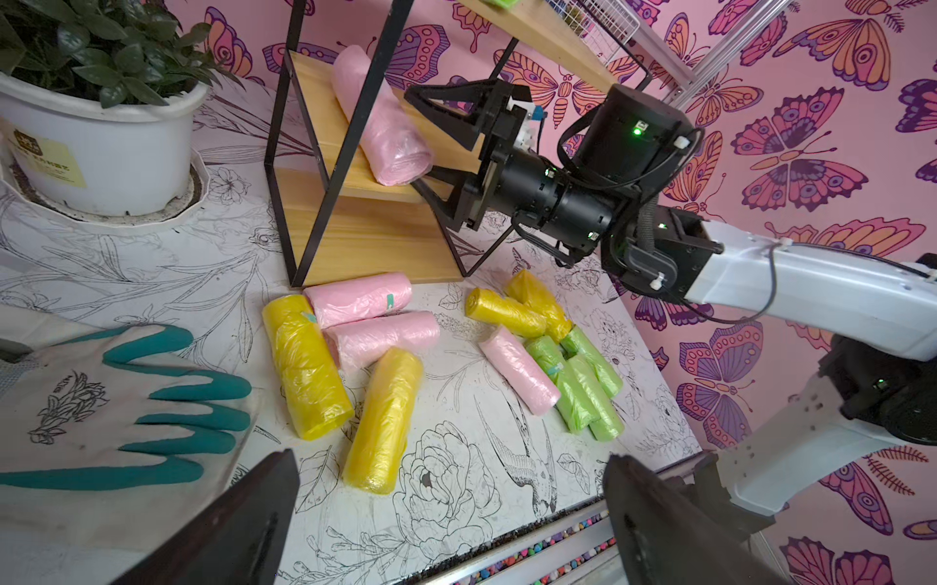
Input: Ignore everything else; how wide is the yellow roll seen at 372,466 (inches)? Just the number.
Output: 2.0
Input: Between the labelled pink roll seen at 362,340 and the yellow roll seen at 372,466, how far is it (inches)? Just the number.
Output: 4.8
